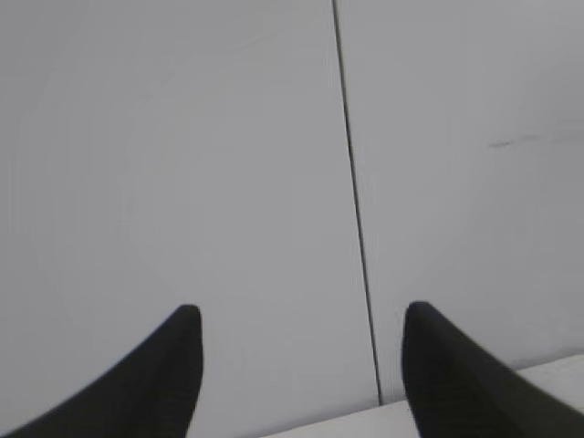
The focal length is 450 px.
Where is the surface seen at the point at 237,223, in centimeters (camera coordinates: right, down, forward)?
(-4.5, 1.6, 37.2)

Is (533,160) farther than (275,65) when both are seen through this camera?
Yes

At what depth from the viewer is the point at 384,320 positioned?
428 millimetres

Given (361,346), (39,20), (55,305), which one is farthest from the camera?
(361,346)

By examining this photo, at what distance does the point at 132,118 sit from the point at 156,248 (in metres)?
0.105

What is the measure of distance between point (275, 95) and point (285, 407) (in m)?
0.289

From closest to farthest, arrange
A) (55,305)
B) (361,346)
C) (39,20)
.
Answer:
1. (39,20)
2. (55,305)
3. (361,346)

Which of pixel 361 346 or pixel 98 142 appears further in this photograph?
pixel 361 346

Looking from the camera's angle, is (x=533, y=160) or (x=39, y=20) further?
(x=533, y=160)

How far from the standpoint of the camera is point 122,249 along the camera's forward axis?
1.185 ft

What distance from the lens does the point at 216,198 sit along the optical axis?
0.364 meters

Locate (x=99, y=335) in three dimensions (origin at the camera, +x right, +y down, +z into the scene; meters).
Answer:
(-0.161, 0.109, 0.376)

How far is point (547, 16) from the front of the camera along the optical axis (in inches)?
14.89

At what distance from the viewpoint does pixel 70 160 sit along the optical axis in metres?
0.336

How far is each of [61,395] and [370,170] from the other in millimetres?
326

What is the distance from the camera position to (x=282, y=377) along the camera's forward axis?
420 mm

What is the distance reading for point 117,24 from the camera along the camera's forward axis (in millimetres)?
319

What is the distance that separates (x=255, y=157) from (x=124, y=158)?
0.326 feet

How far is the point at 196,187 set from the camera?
359mm

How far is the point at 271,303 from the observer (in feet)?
1.305

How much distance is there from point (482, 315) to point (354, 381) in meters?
0.142

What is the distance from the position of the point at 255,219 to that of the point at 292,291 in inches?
2.99

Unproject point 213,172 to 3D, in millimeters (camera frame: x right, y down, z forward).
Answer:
(-62, -25, 359)
